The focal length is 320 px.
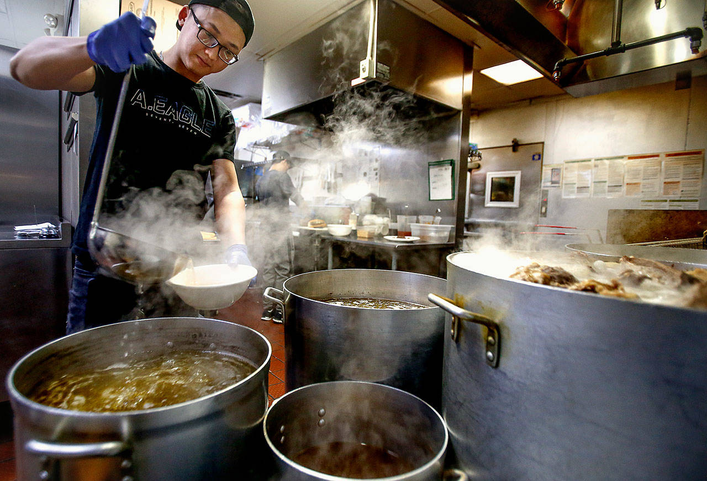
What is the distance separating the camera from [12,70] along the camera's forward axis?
3.76ft

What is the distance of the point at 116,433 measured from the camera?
0.51 metres

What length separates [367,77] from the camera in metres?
2.82

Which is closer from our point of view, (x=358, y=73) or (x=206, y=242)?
(x=206, y=242)

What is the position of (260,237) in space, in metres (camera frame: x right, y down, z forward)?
(-1.44, -0.05, 4.97)

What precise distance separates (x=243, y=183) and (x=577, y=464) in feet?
21.5

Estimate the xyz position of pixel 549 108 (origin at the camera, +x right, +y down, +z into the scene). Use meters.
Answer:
(3.20, -2.15, 5.21)

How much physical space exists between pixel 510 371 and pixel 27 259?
2.72 m

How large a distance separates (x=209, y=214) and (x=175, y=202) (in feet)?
9.47

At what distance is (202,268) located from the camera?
1.40 m

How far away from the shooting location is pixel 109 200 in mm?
1427

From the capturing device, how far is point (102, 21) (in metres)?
1.98

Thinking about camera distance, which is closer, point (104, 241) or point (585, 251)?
point (104, 241)

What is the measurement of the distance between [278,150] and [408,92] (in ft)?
10.1

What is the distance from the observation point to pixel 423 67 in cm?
325

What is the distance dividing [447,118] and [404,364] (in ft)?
11.6

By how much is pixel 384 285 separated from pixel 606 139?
200 inches

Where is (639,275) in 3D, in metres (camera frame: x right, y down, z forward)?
(0.75, 0.09, 0.85)

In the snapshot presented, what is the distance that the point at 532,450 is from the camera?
2.01 feet

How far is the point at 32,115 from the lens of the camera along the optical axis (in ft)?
11.1

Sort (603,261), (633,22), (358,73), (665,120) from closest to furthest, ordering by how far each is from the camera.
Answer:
1. (603,261)
2. (633,22)
3. (358,73)
4. (665,120)

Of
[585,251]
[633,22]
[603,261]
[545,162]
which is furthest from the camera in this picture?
[545,162]

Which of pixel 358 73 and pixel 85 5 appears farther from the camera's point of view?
pixel 358 73
